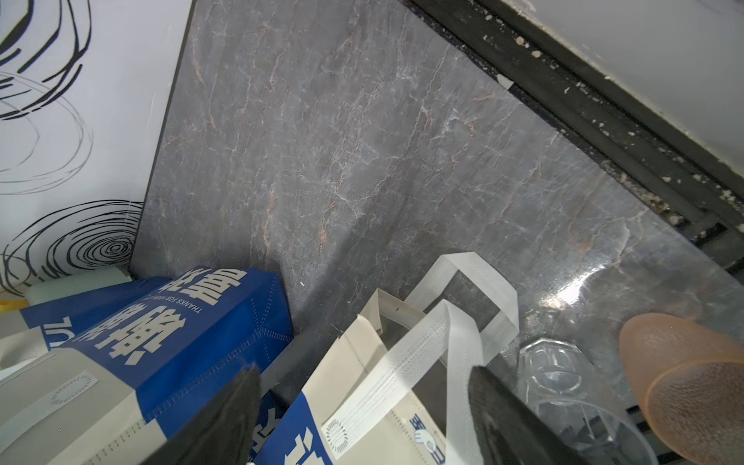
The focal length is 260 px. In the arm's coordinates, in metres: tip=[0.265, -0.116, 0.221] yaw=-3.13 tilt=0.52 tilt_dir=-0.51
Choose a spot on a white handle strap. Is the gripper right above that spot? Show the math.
White handle strap: at (500, 331)
Going straight down, the gripper lands at: (454, 240)
Gap right in the picture ≈ 0.054 m
Gap up in the picture ≈ -0.090 m
Picture right, in the arm's axes = (cos(yaw), sin(yaw)) = (cos(-3.13), sin(-3.13)) = (-1.000, -0.012)
Picture up, in the arm's axes = (-sin(yaw), cos(yaw)) = (0.012, -1.000)
Move = gap right × picture right + gap up × picture up = 0.054 × (-1.000, -0.012) + (-0.090) × (0.012, -1.000) = (-0.055, 0.089) m
New position = tip + move = (0.265, -0.116) + (-0.055, 0.089) = (0.210, -0.027) m
Length of the move = √((-0.055)² + 0.089²) = 0.105 m
Lined up (within 0.02 m)? 0.105 ≥ 0.02, so no
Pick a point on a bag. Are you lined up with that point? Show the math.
Bag: at (135, 375)
Going straight down, the gripper lands at: (454, 240)
Gap right in the picture ≈ -0.260 m
Gap up in the picture ≈ -0.112 m
Picture right, in the arm's axes = (cos(yaw), sin(yaw)) = (cos(-3.13), sin(-3.13)) = (-1.000, -0.012)
Picture up, in the arm's axes = (-sin(yaw), cos(yaw)) = (0.012, -1.000)
Move = gap right × picture right + gap up × picture up = -0.260 × (-1.000, -0.012) + (-0.112) × (0.012, -1.000) = (0.259, 0.115) m
New position = tip + move = (0.265, -0.116) + (0.259, 0.115) = (0.524, -0.001) m
Length of the move = √(0.259² + 0.115²) = 0.283 m
Lined up (within 0.02 m)? 0.283 ≥ 0.02, so no
